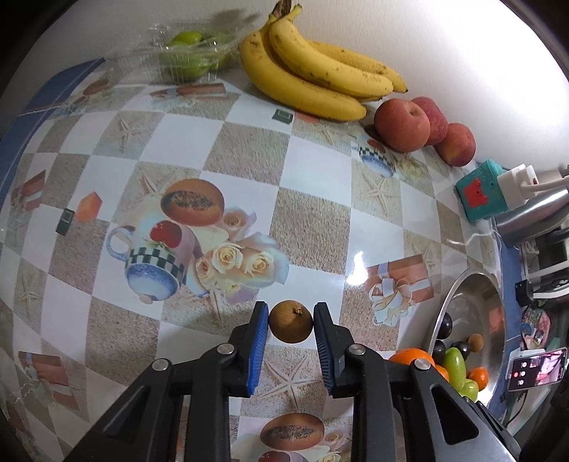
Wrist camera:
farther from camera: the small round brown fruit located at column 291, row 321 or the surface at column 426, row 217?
The surface at column 426, row 217.
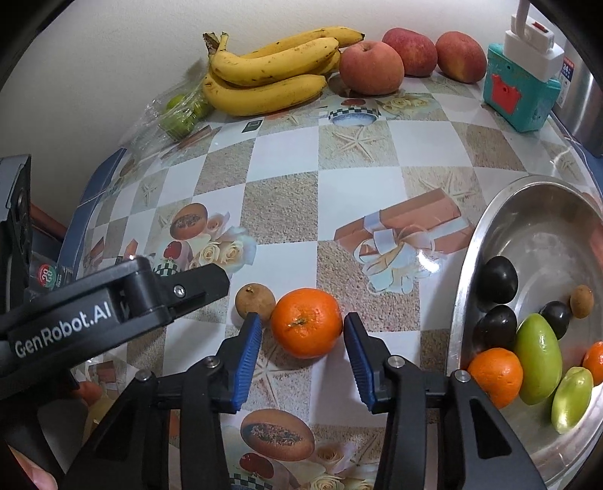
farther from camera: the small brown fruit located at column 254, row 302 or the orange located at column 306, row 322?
The small brown fruit.
